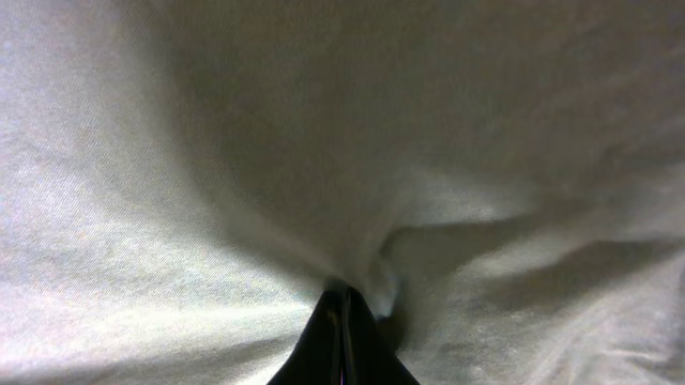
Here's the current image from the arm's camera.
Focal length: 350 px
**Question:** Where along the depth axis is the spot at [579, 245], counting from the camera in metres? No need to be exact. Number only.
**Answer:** 0.09

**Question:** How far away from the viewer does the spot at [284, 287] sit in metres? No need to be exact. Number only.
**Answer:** 0.09

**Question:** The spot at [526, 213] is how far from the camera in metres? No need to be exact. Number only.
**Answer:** 0.09

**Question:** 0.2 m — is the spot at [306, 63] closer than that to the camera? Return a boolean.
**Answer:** true

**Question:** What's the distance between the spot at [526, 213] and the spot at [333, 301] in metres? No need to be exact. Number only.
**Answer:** 0.05

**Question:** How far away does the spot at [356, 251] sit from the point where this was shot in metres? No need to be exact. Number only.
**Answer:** 0.09

